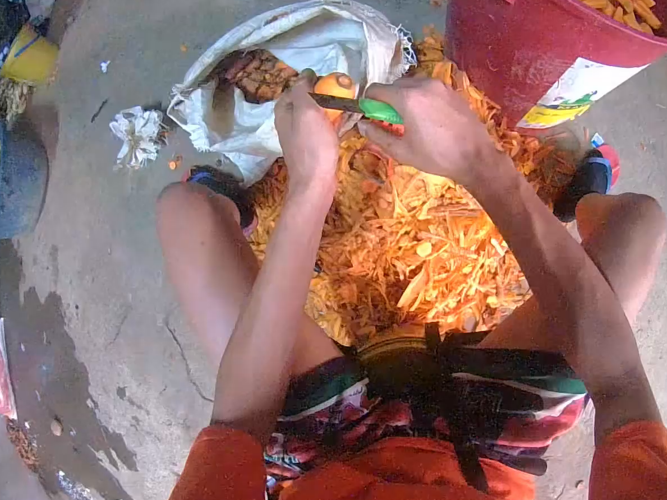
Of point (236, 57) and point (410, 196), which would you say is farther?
point (236, 57)

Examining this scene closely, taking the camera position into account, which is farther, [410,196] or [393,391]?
[410,196]

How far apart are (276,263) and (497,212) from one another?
21.1cm

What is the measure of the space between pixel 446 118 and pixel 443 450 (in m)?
0.369

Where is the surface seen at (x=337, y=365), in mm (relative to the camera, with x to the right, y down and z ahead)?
(4, 150, 434)

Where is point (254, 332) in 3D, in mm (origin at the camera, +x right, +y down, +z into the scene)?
(-74, 75, 307)

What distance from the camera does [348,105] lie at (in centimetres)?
31.8

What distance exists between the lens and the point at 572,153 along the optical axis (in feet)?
2.370

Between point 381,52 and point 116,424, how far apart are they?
137.6 centimetres

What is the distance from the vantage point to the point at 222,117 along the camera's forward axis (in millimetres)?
817

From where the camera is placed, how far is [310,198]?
312mm

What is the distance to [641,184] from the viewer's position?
66.4cm

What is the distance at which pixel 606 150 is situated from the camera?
27.54 inches

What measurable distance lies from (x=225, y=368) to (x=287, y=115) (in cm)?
24.6

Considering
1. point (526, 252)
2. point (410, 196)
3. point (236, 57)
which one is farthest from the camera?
point (236, 57)

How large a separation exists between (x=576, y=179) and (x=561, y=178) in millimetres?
51

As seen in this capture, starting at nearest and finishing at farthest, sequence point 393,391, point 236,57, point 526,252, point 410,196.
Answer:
1. point 526,252
2. point 393,391
3. point 410,196
4. point 236,57

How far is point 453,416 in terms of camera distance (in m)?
0.382

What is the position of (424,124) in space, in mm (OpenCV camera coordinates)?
(81, -116, 295)

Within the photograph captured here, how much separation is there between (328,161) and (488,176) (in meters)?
0.147

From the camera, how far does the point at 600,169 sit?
0.677 meters

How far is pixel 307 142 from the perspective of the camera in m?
0.300
